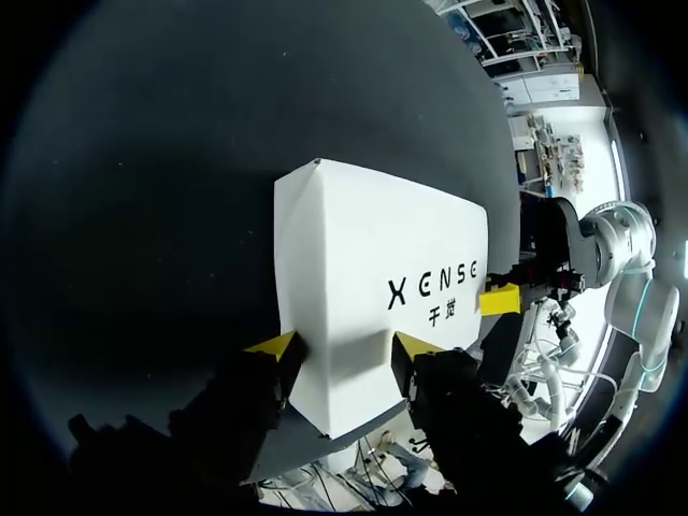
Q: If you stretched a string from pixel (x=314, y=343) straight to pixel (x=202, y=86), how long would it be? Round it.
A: around 15 centimeters
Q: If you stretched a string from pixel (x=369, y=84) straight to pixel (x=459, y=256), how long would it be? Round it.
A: around 16 centimeters
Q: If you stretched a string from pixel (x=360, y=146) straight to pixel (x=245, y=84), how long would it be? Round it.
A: around 9 centimeters
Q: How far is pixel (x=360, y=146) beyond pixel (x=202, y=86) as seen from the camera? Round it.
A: around 7 centimeters
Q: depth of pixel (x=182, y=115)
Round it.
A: around 8 centimeters
